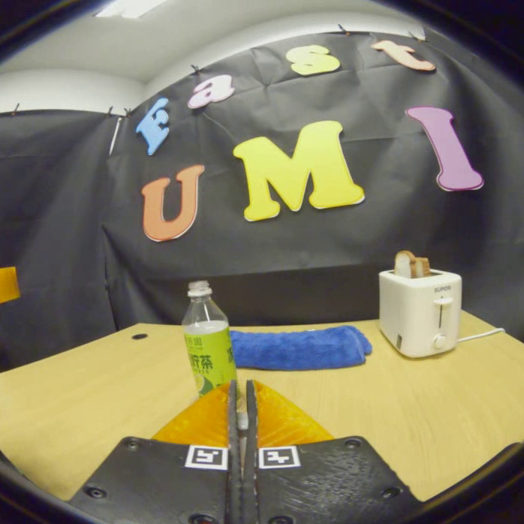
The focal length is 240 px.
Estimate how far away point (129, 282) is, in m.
0.963
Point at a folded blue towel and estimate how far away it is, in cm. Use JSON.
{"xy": [299, 348], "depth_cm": 47.9}
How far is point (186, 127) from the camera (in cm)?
82.2
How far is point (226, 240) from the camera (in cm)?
74.1
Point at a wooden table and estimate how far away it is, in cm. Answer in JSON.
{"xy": [76, 414], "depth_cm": 27.1}
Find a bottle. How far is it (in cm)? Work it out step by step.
Pixel: (209, 347)
Endpoints: (184, 341), (230, 333)
Size in pixels = √((230 - 184)² + (341 - 333)²) = 47 px
True size ≈ 5.8 cm
Depth = focal length · true size / size in pixels = 240 · 5.8 / 47 = 29.6 cm
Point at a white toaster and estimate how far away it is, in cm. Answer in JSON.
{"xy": [420, 312], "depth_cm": 32.4}
